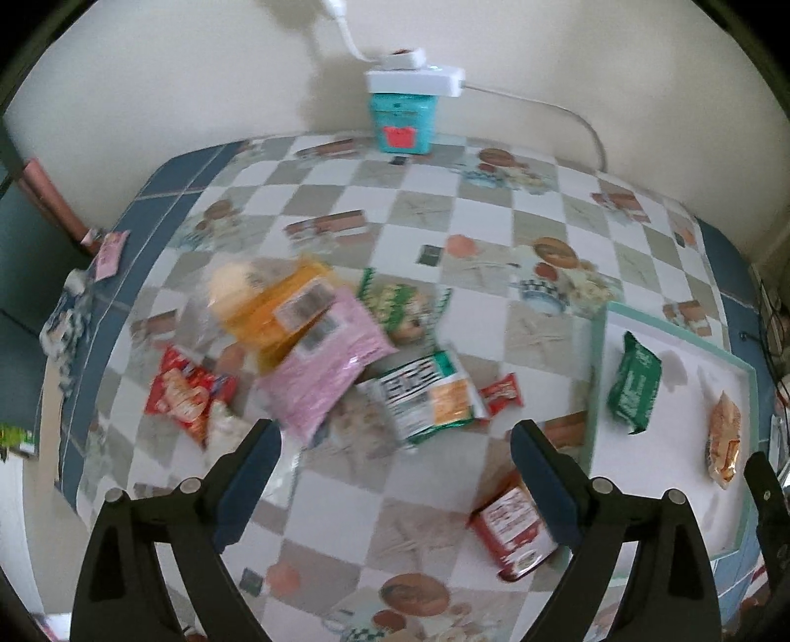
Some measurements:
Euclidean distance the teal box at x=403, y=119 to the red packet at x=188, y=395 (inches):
14.8
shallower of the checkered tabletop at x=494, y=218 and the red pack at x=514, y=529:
red pack
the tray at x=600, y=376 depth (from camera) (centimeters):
19.5
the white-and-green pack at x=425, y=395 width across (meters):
0.062
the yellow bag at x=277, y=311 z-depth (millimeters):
221
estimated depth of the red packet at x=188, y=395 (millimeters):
209
